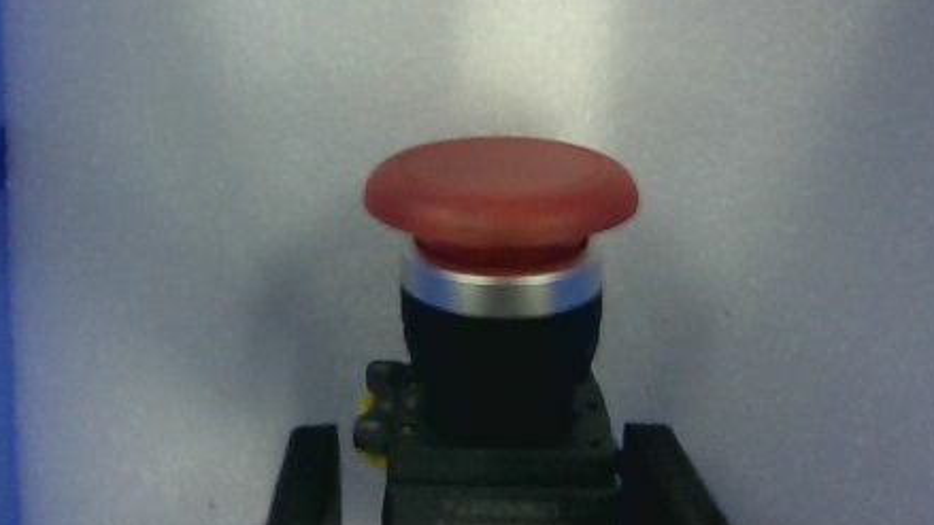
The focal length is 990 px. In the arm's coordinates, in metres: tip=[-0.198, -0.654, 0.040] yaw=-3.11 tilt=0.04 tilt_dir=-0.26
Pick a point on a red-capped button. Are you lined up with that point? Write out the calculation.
Red-capped button: pixel (498, 207)
Where the gripper would land: (479, 483)
Gap right in the image ≈ 0.004 m
Gap up in the image ≈ 0.049 m
Image right, in the arm's axes = (cos(yaw), sin(yaw)) = (cos(-3.11), sin(-3.11)) = (-1.000, -0.032)
Image up, in the arm's axes = (-sin(yaw), cos(yaw)) = (0.032, -1.000)
Move = gap right × image right + gap up × image up = 0.004 × (-1.000, -0.032) + 0.049 × (0.032, -1.000) = (-0.002, -0.049) m
Goal = tip + move = (-0.198, -0.654) + (-0.002, -0.049) = (-0.200, -0.703) m
Length of the move = √((-0.002)² + (-0.049)²) = 0.049 m
Lined up (within 0.02 m)? 0.049 ≥ 0.02, so no
